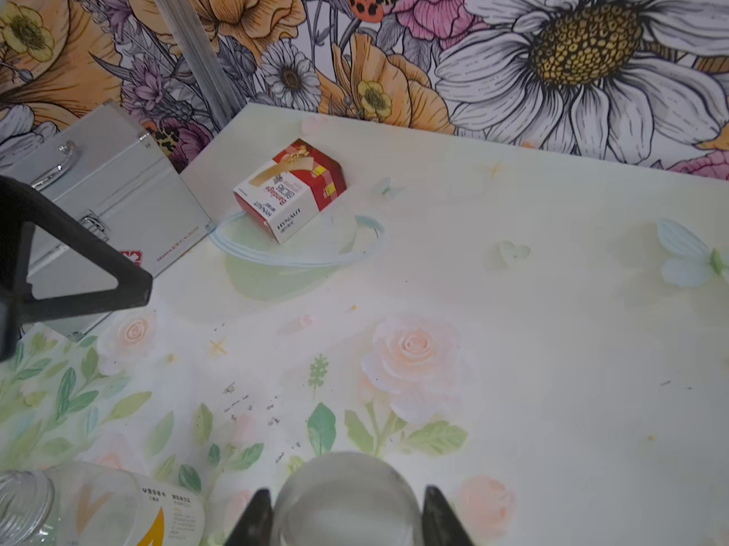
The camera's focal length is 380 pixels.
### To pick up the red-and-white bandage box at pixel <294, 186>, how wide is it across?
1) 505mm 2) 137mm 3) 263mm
2

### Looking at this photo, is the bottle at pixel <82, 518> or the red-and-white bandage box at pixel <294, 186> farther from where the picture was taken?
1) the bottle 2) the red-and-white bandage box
2

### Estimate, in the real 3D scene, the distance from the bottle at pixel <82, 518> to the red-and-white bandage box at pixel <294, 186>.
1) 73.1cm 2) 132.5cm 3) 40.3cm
3

